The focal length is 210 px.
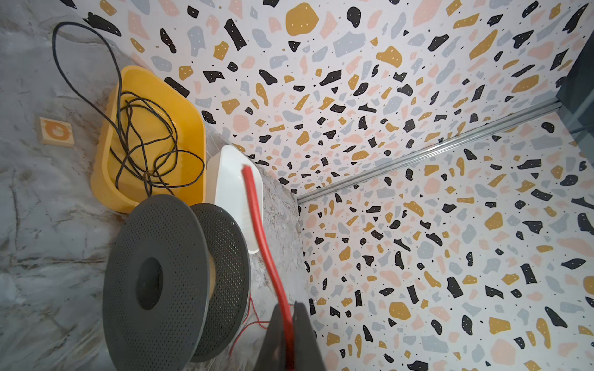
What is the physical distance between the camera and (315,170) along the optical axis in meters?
0.885

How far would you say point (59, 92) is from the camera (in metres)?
0.311

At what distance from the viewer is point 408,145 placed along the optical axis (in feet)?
2.715

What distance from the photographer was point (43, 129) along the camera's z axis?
27.1cm

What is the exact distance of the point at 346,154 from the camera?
82.7cm

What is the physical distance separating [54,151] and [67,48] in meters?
0.172

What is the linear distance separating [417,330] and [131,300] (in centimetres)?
80.4

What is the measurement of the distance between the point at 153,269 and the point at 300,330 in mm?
268

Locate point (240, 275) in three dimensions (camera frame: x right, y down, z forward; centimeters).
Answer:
(-7.0, 10.4, 25.8)

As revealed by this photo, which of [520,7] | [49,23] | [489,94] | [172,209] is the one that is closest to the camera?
[172,209]

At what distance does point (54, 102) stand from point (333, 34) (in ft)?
1.626

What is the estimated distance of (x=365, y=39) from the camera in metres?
0.494

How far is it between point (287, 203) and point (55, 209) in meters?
0.676

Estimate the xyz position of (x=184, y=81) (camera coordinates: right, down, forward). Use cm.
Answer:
(-26.9, -23.1, 51.5)

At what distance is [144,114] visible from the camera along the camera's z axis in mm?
421

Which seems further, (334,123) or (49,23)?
(334,123)

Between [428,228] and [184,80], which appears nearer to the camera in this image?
[184,80]

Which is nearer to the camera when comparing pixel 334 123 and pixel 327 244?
pixel 334 123

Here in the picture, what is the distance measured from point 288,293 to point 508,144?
2.925ft

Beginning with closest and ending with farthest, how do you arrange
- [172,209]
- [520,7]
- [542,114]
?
[172,209] → [520,7] → [542,114]

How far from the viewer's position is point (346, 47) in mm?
503

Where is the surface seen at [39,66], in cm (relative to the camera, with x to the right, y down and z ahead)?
(-36.2, -15.6, 30.2)

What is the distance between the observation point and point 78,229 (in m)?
0.278
